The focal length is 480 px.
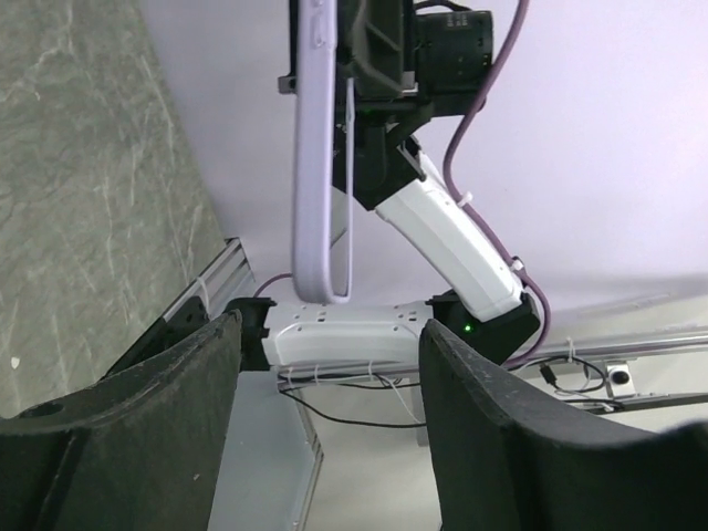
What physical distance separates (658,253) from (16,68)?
0.958 m

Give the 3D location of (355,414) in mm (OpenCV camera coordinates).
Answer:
(3, 305, 977)

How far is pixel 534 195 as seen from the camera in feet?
2.598

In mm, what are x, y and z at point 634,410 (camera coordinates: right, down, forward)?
(422, 219, 715)

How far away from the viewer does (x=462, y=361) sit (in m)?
0.104

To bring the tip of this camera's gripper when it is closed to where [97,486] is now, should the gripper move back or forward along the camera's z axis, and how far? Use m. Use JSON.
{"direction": "back", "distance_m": 0.086}

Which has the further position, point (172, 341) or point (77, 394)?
point (172, 341)

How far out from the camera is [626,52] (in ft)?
2.236

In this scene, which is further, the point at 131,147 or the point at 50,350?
the point at 131,147

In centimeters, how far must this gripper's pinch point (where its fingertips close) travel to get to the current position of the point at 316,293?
1.1

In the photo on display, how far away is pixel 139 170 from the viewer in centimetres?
61.4

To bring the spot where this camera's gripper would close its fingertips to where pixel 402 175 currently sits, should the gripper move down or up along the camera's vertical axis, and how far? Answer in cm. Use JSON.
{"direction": "up", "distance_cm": 9.3}

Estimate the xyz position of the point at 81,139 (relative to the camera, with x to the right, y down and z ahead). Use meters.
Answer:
(-0.302, -0.139, 0.522)

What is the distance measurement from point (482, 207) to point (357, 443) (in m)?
0.642

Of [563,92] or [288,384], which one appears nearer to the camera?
[563,92]

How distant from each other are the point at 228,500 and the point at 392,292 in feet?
1.381

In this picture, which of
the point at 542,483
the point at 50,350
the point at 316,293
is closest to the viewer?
the point at 542,483

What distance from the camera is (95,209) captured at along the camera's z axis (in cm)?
52.7

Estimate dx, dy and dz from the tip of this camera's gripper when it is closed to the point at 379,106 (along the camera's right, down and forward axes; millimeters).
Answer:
(27, -137, 207)

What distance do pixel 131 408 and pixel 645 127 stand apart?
849mm

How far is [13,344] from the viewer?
0.408 m

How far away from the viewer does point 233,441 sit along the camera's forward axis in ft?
2.415

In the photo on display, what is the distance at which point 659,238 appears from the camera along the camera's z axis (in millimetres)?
823

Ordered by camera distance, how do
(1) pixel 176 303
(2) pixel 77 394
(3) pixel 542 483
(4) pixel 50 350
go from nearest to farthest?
1. (3) pixel 542 483
2. (2) pixel 77 394
3. (4) pixel 50 350
4. (1) pixel 176 303

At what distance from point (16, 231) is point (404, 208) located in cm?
35.1

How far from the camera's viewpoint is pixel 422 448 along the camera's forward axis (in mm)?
1118

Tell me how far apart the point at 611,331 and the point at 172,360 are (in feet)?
3.208
